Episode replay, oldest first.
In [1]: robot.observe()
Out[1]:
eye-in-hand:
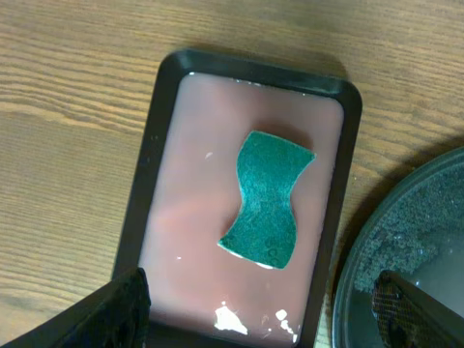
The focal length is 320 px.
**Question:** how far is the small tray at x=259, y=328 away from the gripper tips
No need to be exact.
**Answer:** It's 244 millimetres.

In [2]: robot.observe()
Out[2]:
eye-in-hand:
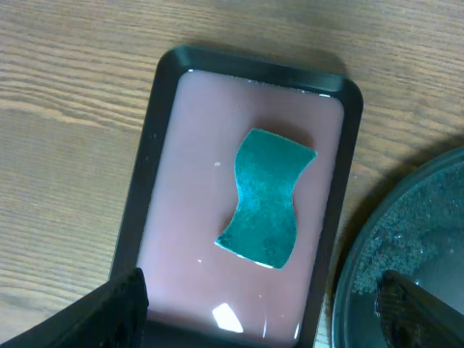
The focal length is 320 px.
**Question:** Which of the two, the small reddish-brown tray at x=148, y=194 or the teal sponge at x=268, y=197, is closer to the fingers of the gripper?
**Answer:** Pretty sure it's the teal sponge.

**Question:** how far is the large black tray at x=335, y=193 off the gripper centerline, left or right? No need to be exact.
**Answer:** About 71 millimetres to the right, I think.

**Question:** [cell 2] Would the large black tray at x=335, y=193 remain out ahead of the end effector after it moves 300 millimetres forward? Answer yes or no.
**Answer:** no

